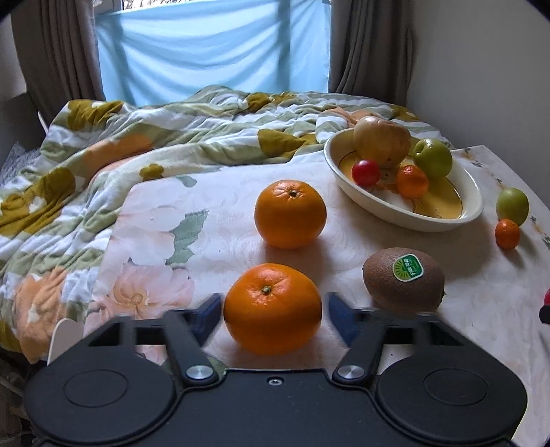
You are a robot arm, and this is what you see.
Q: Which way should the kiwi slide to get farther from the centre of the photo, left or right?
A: right
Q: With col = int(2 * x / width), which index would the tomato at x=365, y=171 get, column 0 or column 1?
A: column 1
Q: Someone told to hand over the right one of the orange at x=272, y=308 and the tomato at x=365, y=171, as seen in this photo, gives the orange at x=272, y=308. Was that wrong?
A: yes
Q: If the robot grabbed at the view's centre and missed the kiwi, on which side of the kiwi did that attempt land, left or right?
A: left
